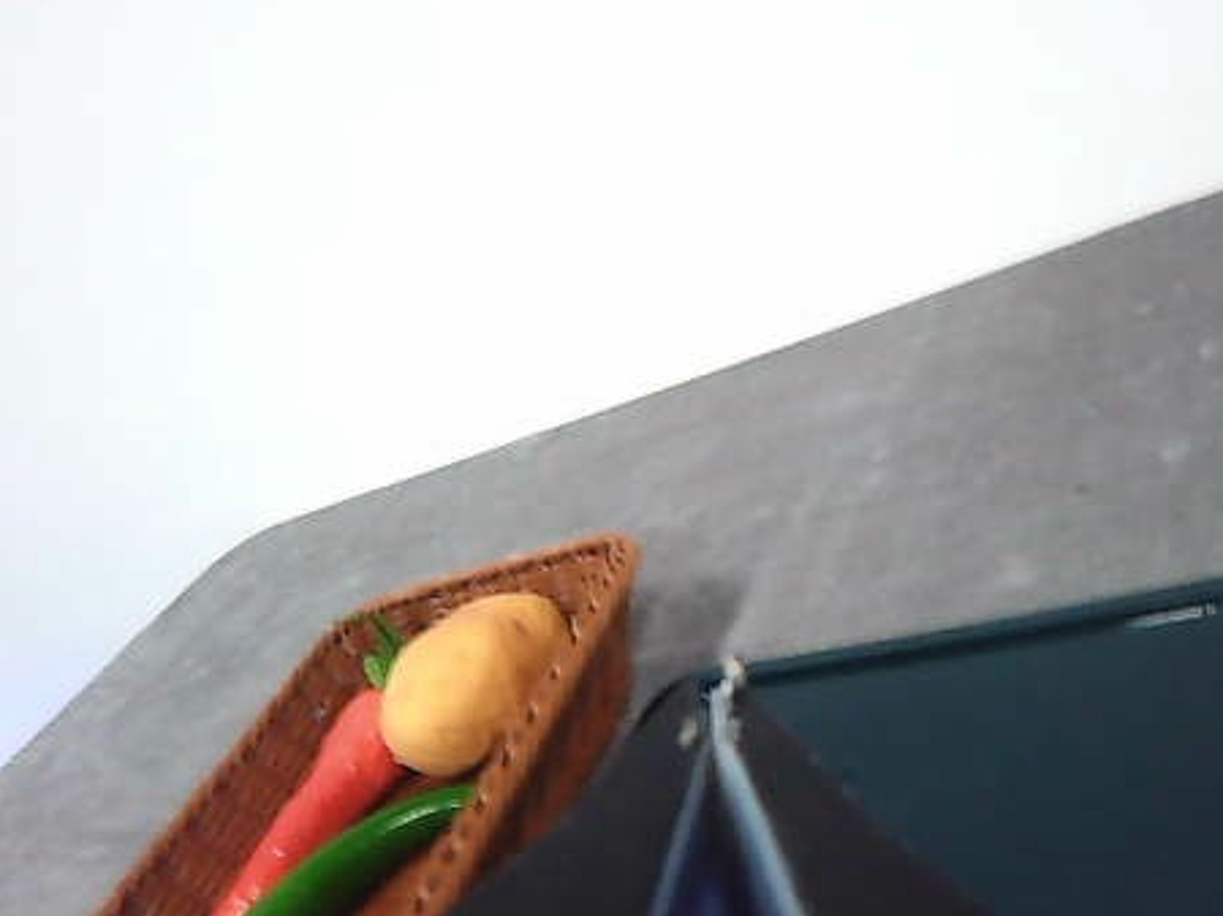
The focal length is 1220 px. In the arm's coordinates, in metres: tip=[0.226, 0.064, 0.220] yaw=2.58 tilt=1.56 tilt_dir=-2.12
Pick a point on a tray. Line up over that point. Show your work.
Tray: pixel (1099, 759)
Going straight down, the gripper lands: below the image
Offset right in the image ≈ 0.048 m
Offset up in the image ≈ 0.218 m
Image right, in the arm's axes = (cos(yaw), sin(yaw)) = (cos(2.58), sin(2.58)) = (-0.846, 0.533)
Image up, in the arm's axes = (-sin(yaw), cos(yaw)) = (-0.533, -0.846)
Move = offset right × image right + offset up × image up = 0.048 × (-0.846, 0.533) + 0.218 × (-0.533, -0.846) = (-0.157, -0.159) m
Goal = tip + move = (0.226, 0.064) + (-0.157, -0.159) = (0.069, -0.095) m
Length of the move = √((-0.157)² + (-0.159)²) = 0.223 m
Lined up to begin with (within 0.02 m)? 0.223 ≥ 0.02, so no
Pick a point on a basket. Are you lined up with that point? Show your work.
Basket: pixel (534, 759)
Going straight down, the gripper lands: below the image
Offset right in the image ≈ -0.136 m
Offset up in the image ≈ 0.270 m
Image right, in the arm's axes = (cos(yaw), sin(yaw)) = (cos(2.58), sin(2.58)) = (-0.846, 0.533)
Image up, in the arm's axes = (-sin(yaw), cos(yaw)) = (-0.533, -0.846)
Move = offset right × image right + offset up × image up = -0.136 × (-0.846, 0.533) + 0.270 × (-0.533, -0.846) = (-0.029, -0.301) m
Goal = tip + move = (0.226, 0.064) + (-0.029, -0.301) = (0.197, -0.237) m
Length of the move = √((-0.029)² + (-0.301)²) = 0.302 m
Lined up (within 0.02 m)? 0.302 ≥ 0.02, so no
